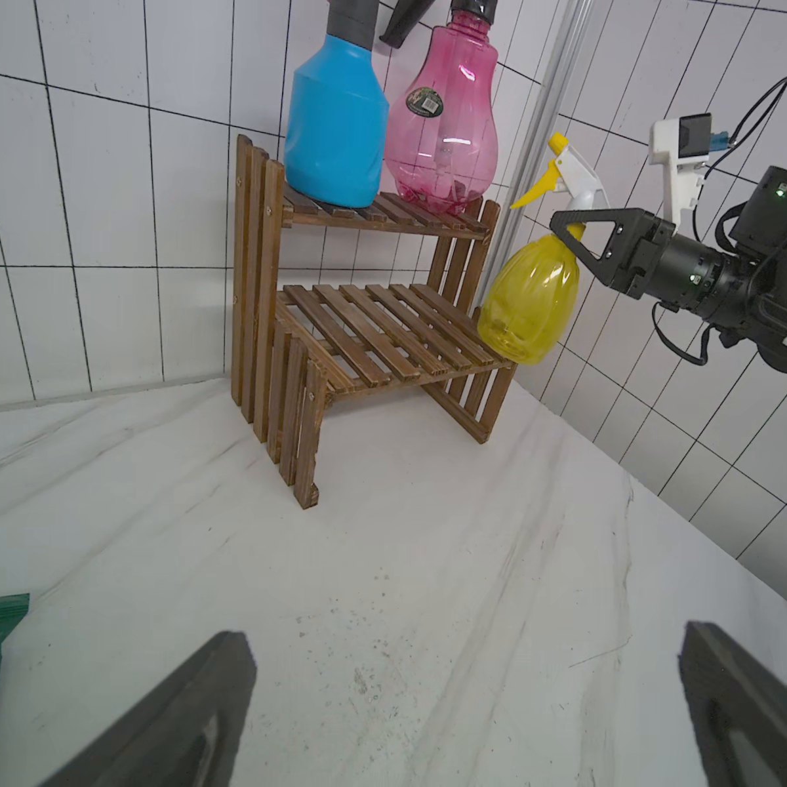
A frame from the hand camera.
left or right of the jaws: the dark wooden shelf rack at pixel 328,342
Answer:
Left.
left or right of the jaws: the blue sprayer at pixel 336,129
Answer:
Left.
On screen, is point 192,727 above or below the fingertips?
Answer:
Below.
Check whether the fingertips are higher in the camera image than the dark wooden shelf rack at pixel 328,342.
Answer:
No.
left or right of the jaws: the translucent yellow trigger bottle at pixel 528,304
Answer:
Right.
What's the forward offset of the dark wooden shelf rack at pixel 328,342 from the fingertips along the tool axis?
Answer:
Around 38.2 centimeters.
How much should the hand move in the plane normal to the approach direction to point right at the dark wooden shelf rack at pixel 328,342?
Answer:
12.7 centimeters to the left / 7.7 centimeters down.
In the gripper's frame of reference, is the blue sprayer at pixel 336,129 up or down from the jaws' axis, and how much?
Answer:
10.9 centimeters up.
